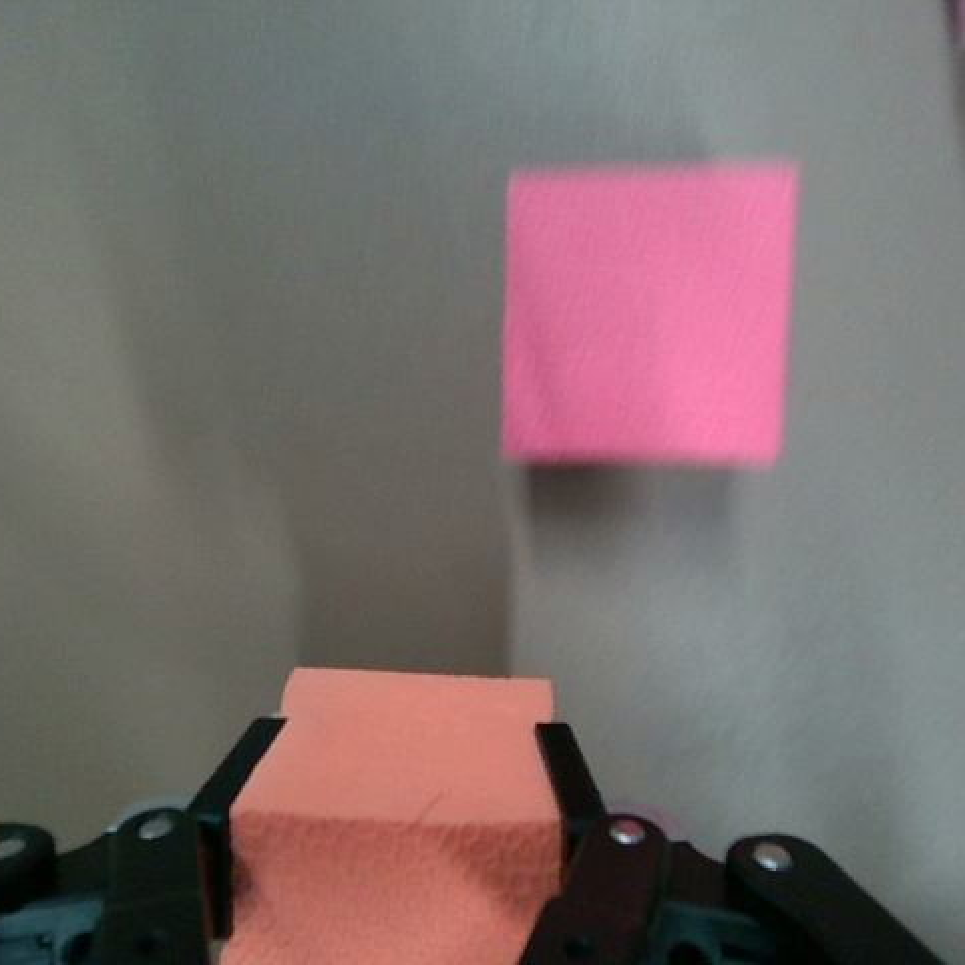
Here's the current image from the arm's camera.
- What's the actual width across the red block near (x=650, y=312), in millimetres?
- 59 millimetres.
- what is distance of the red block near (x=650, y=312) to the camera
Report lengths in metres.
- 0.163 metres.
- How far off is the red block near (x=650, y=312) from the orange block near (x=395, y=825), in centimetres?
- 11.1 centimetres.
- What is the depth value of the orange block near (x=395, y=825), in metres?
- 0.120 metres.
